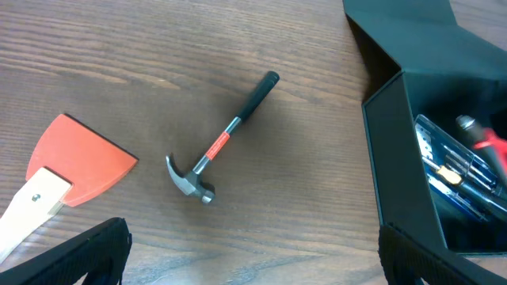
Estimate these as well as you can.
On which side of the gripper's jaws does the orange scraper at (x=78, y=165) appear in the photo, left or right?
Left
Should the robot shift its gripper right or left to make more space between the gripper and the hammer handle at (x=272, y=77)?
Left
